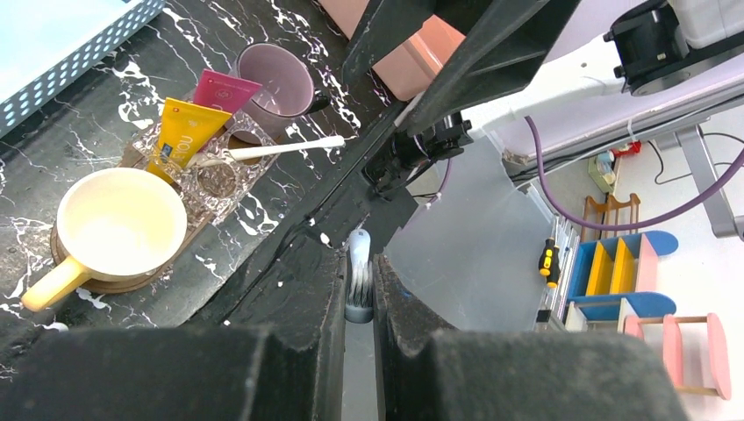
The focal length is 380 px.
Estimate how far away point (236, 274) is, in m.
0.444
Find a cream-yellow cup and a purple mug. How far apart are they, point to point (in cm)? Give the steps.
Cream-yellow cup: pixel (122, 210), depth: about 28.4 cm
Purple mug: pixel (288, 98), depth: about 46.1 cm
Offset across the image: about 16.5 cm
Depth offset = 46.1 - 28.4 = 17.7 cm
Distance = sqrt(offset across the image^2 + depth offset^2) = sqrt(16.5^2 + 17.7^2) = 24.2 cm
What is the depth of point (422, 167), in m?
0.639
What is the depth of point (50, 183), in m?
0.355
